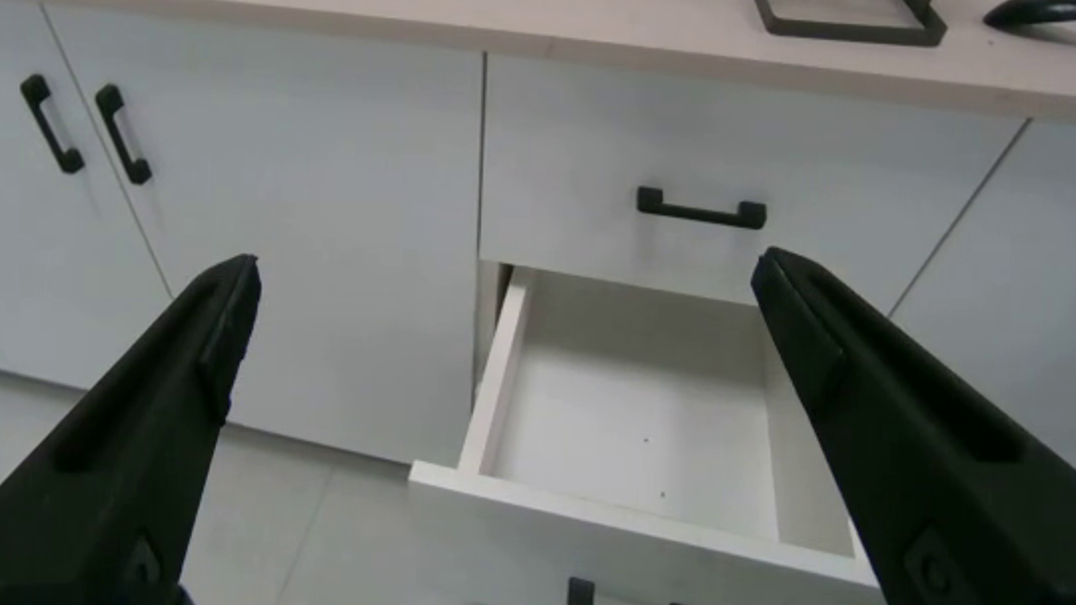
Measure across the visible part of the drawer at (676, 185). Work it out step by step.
Physical size: about 36.9 cm
Edge pixels: (485, 162), (953, 219)
Apparent size = sqrt((953 - 485)^2 + (219 - 162)^2) = 471 px
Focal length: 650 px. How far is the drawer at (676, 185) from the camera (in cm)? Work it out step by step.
Distance = focal length * physical size / apparent size = 650 * 36.9 / 471 = 50.9 cm
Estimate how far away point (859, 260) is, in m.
0.54
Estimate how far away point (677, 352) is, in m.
0.77
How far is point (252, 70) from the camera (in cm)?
54.0
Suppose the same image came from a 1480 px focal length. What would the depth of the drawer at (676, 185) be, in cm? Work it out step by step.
Distance = focal length * physical size / apparent size = 1480 * 36.9 / 471 = 115.9 cm
